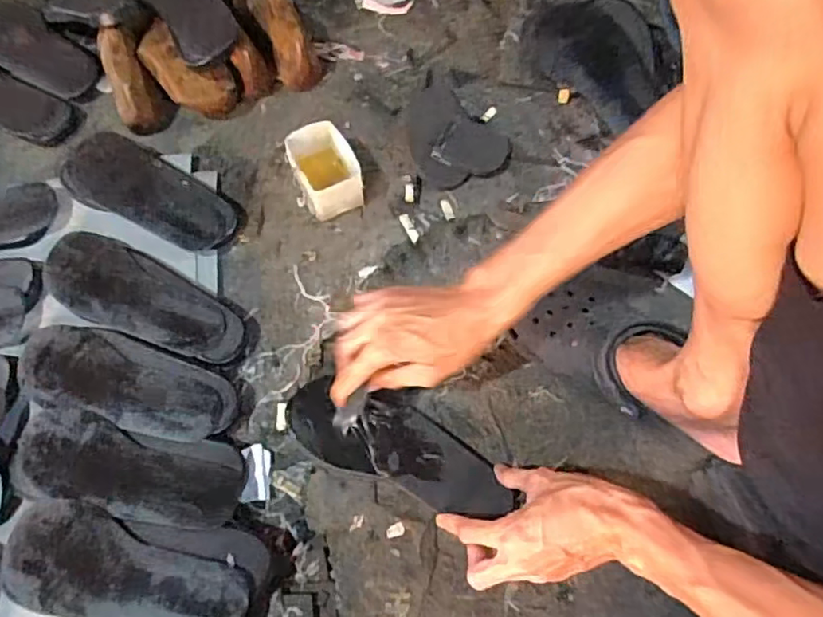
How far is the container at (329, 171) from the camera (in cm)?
72.3
